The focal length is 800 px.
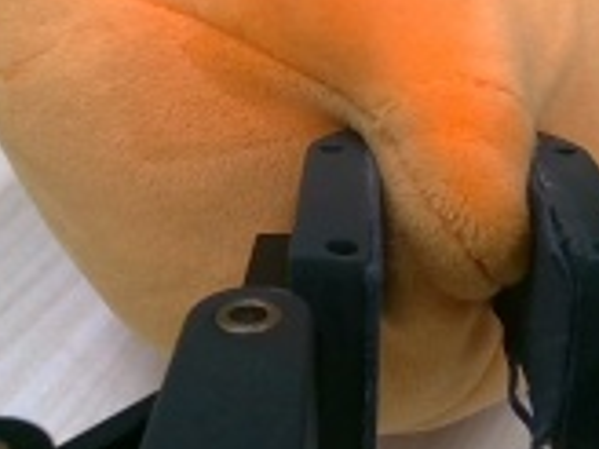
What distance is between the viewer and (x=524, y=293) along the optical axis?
8.9 centimetres

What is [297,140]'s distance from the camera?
3.97 inches

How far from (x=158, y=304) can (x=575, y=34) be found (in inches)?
3.01

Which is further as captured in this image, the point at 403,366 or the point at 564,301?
the point at 403,366

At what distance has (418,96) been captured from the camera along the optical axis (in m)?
0.090

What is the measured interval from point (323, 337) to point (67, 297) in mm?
132

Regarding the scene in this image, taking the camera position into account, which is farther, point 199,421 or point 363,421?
point 363,421

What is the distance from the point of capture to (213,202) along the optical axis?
0.354ft

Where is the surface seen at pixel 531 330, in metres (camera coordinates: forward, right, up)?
(0.087, 0.026, -0.012)

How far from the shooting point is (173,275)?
0.394 feet

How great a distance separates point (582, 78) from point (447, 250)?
0.127ft

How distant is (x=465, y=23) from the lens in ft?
0.296

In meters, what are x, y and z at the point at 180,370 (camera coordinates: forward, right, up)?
(0.066, -0.009, -0.012)

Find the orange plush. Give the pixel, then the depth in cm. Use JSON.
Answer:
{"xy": [330, 31], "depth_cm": 9.4}

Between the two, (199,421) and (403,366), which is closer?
(199,421)

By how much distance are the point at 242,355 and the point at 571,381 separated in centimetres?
3.3

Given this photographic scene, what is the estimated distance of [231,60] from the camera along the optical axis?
99 millimetres

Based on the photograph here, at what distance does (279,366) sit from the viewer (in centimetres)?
6.5
